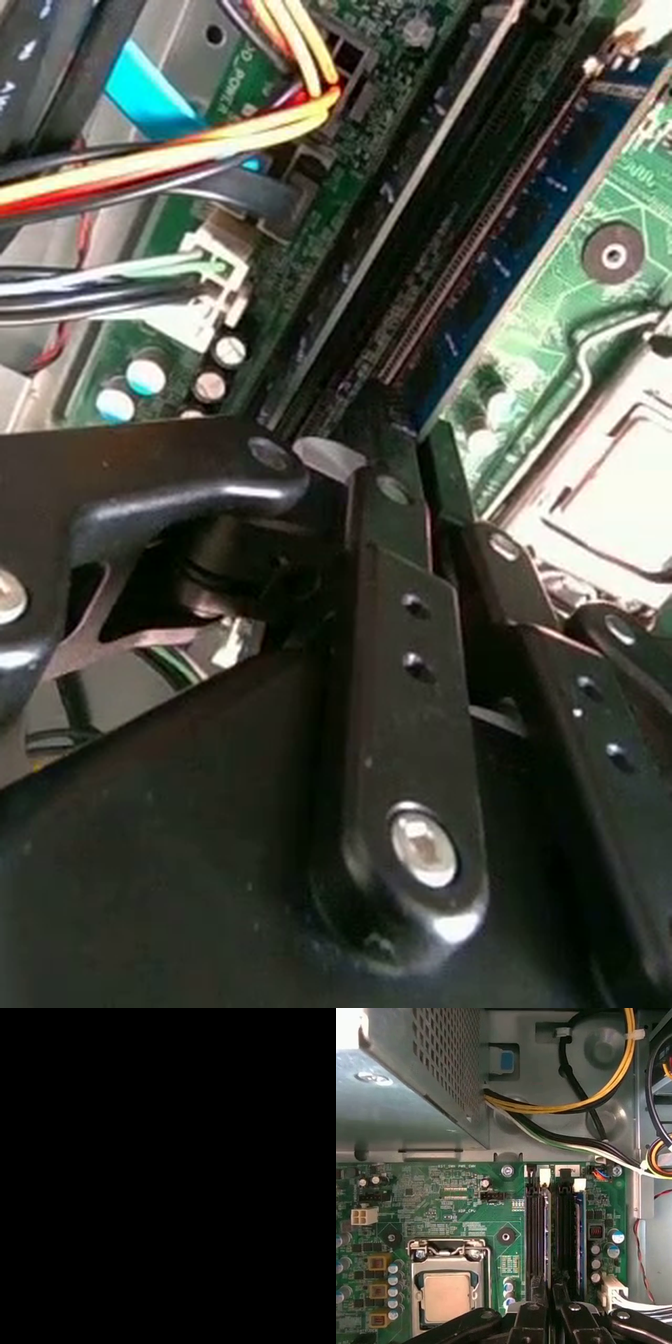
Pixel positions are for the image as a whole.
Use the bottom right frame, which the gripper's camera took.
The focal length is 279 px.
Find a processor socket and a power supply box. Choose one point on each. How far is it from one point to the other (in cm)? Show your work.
Processor socket: pixel (445, 1294), depth: about 17.6 cm
Power supply box: pixel (399, 1071), depth: about 5.4 cm
Gap in the image plane: about 9.9 cm
Depth gap = 17.6 - 5.4 = 12.2 cm
Straight-line distance = sqrt(gap in the image plane^2 + depth gap^2) = sqrt(9.9^2 + 12.2^2) = 15.7 cm
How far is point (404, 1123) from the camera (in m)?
0.098
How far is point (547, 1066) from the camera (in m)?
0.194
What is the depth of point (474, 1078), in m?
0.138
